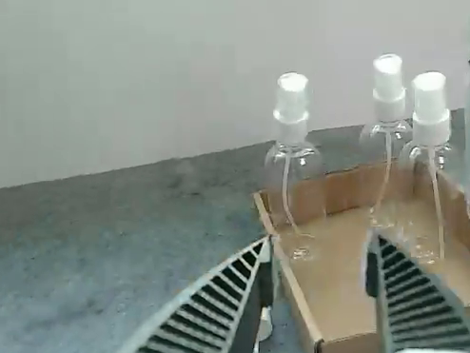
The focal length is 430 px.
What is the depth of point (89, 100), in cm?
42.9
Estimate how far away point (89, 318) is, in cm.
30.2
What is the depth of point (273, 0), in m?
0.414
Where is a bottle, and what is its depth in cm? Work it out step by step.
Pixel: (293, 162)
Edge pixels: (264, 169), (322, 163)
Span in the image = √((322 - 264)² + (169 - 163)²) = 58 px
Real span ≈ 4.0 cm
Depth = focal length × real span / span in the image = 430 × 4.0 / 58 = 29.7 cm
